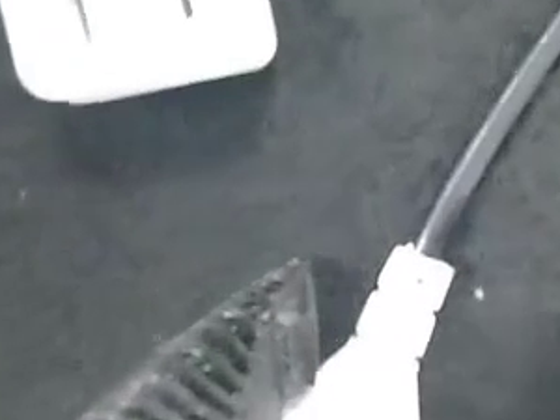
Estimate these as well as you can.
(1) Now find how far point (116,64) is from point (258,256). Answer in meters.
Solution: About 0.035 meters apart.
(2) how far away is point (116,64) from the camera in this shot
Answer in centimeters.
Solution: Depth: 11.3 centimeters.
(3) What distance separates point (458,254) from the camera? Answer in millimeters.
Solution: Looks like 128 millimeters.
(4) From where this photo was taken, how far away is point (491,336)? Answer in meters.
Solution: 0.130 meters.
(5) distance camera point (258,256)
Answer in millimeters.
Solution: 129 millimeters from the camera.
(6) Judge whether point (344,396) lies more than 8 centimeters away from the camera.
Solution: yes
